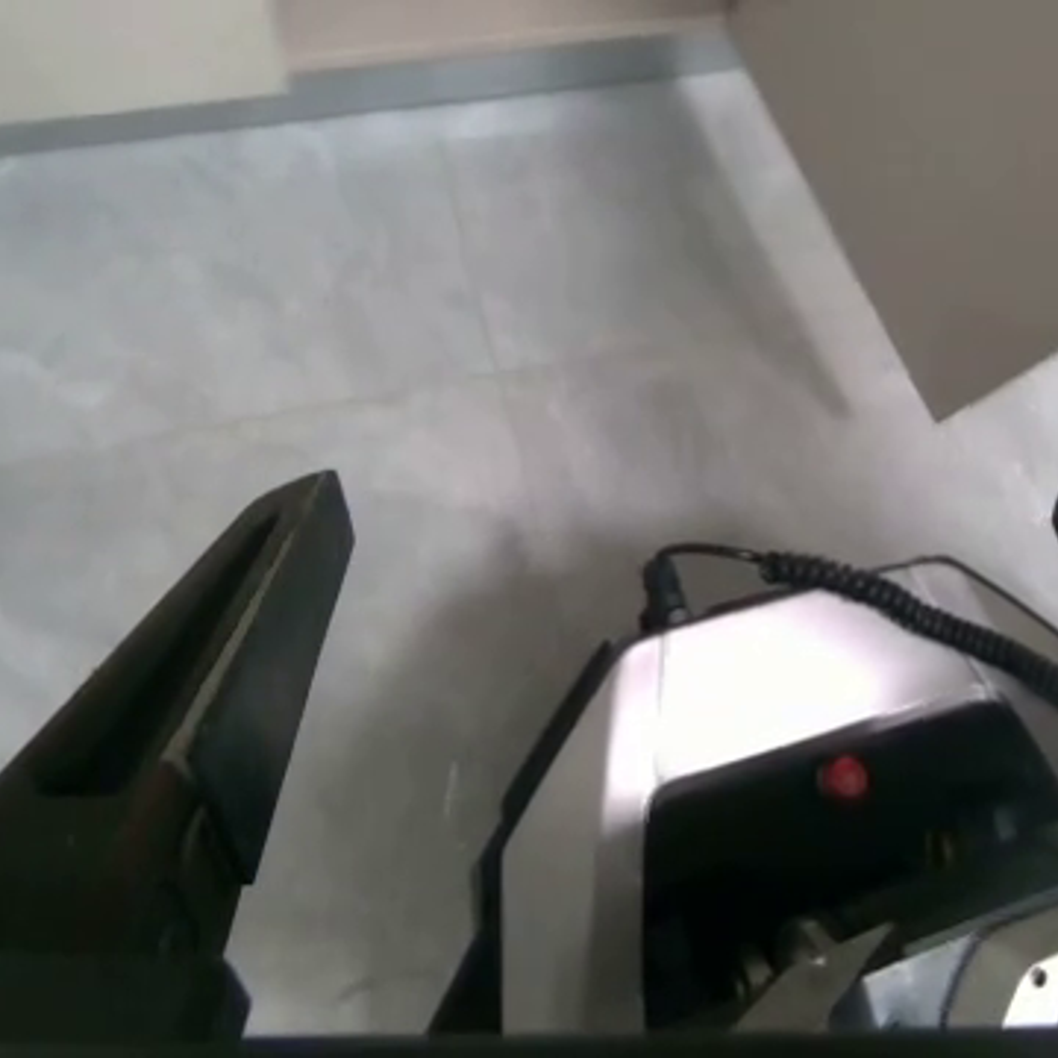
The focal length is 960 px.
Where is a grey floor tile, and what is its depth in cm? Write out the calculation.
Position in the image: (10, 310)
Endpoints: (81, 152), (132, 435)
Span in the image = sqrt((132 - 81)**2 + (435 - 152)**2) = 288 px
Physical span ~ 26.1 cm
Depth = focal length * physical span / span in the image = 960 * 26.1 / 288 = 87.0 cm
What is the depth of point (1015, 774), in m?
0.64
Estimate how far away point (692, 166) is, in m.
0.97
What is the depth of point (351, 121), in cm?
90.5
